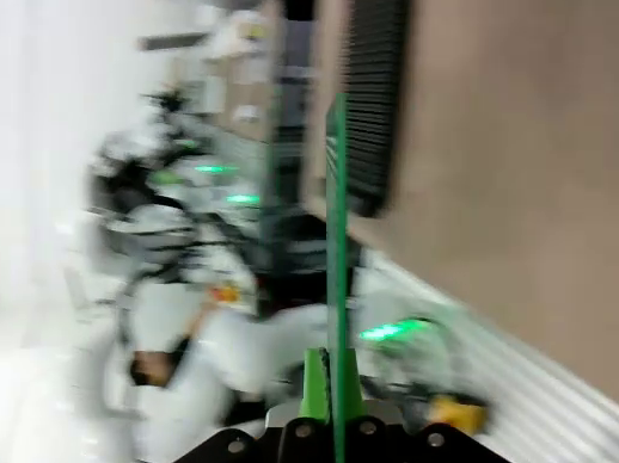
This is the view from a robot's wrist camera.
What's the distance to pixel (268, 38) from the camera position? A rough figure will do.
Maybe 158 cm.

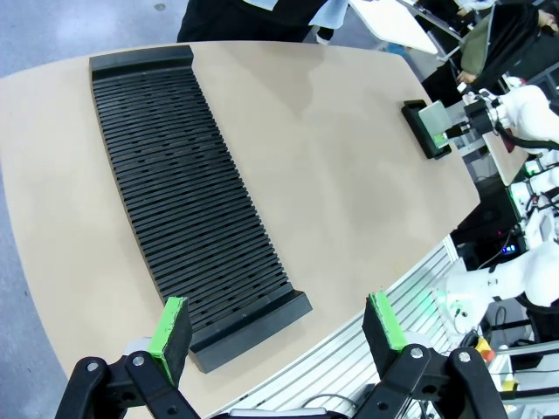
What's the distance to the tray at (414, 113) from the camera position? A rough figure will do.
Maybe 84 cm.

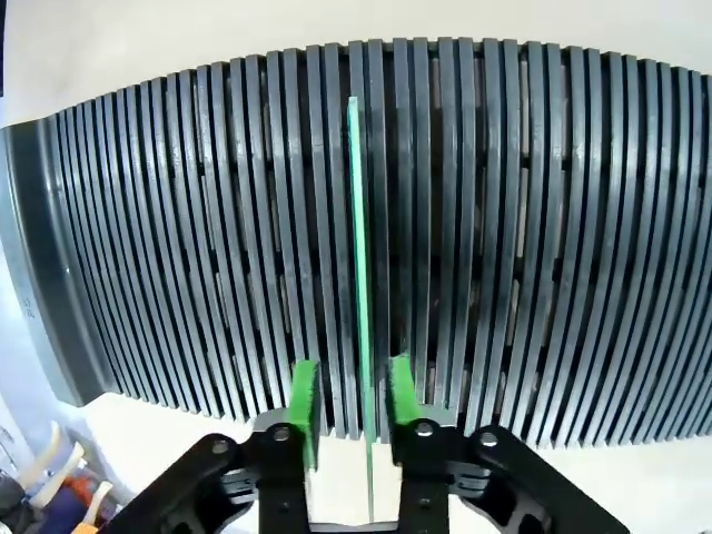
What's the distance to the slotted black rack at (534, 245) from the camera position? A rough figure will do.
Maybe 14 cm.

